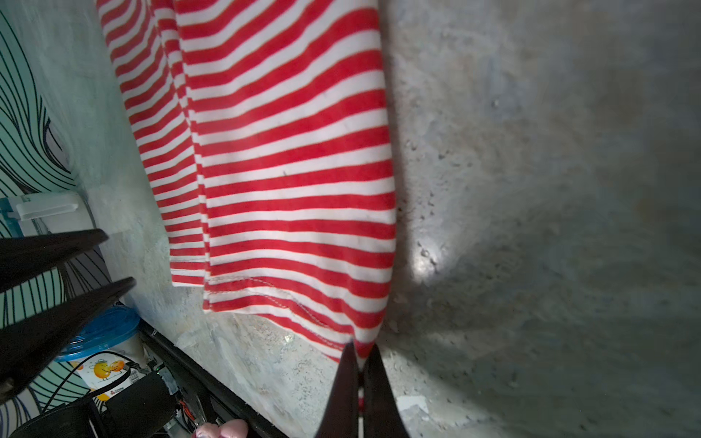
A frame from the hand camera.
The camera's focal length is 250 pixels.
Seen from the camera, point (383, 199) lies at a depth of 7.9 centimetres.
Depth-wise, of point (135, 361) and point (359, 395), the nearer is point (359, 395).
Point (174, 397) appears at a camera distance of 31.0 centimetres.
Looking through the camera, point (495, 168) is about 6.4 centimetres away.
The estimated distance from point (135, 361) to point (495, 168) is 55.2 centimetres.
The distance separating point (383, 199) and point (472, 193) is roughly 2.6 centimetres.
Of point (472, 193) and point (179, 30), the one farther from the camera is point (179, 30).
As the crow flies, point (359, 395) to point (179, 30) is 15.4 centimetres.
